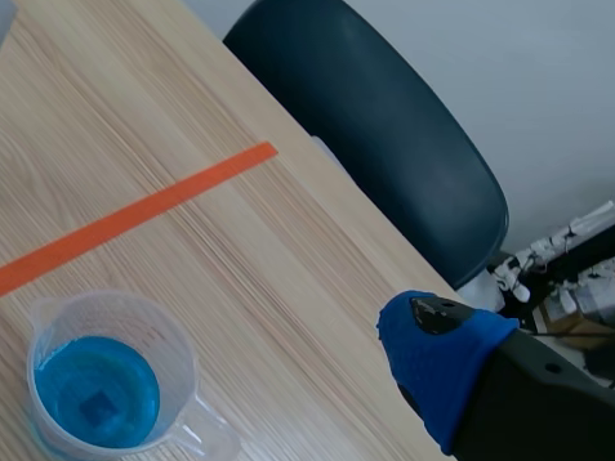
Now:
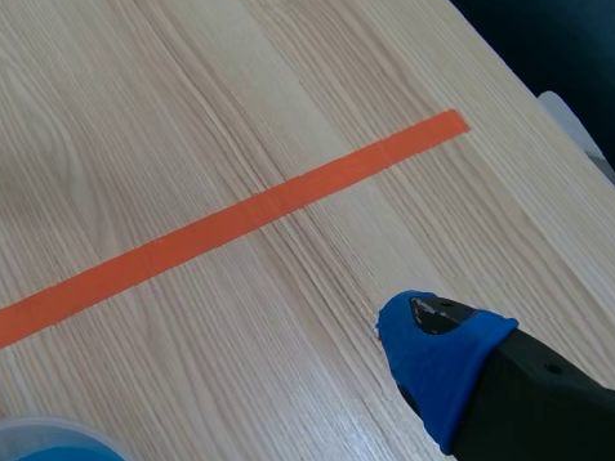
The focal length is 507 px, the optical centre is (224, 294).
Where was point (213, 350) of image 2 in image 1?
[153, 287]
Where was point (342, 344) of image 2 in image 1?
[230, 279]
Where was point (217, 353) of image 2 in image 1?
[156, 288]
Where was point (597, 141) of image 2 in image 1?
[346, 164]
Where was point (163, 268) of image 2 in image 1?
[109, 237]
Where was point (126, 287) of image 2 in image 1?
[88, 250]
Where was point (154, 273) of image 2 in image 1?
[104, 240]
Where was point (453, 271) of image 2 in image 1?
[284, 235]
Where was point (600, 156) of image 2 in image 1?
[349, 173]
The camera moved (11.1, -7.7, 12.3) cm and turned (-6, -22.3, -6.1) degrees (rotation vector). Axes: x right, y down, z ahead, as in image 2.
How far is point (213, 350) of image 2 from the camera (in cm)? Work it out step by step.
Same point in image 1: (153, 287)
Lens distortion: small
Without the rotation = (153, 287) rotated by (6, 22.3, 6.1) degrees = (358, 235)
Disparity in x = 358 - 213 = 145 px
Pixels from centre = 358 - 224 = 134 px
Depth = (focal length * move right - pixels from centre * move ahead) / disparity = (507 * 11.1 - 134 * 12.3) / 145 = (5627.7 - 1648.2) / 145 = 3979.5 / 145 = 27.4 cm
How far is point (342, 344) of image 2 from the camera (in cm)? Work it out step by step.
Same point in image 1: (230, 279)
Lens distortion: small
Without the rotation = (230, 279) rotated by (6, 22.3, 6.1) degrees = (445, 233)
Disparity in y = 233 - 344 = -111 px
Pixels from centre = 233 - 294 = -61 px
Depth = (focal length * move down - pixels from centre * move ahead) / disparity = (507 * (-7.7) - (-61) * 12.3) / (-111) = (-3903.9 - (-750.3)) / (-111) = -3153.6 / (-111) = 28.4 cm
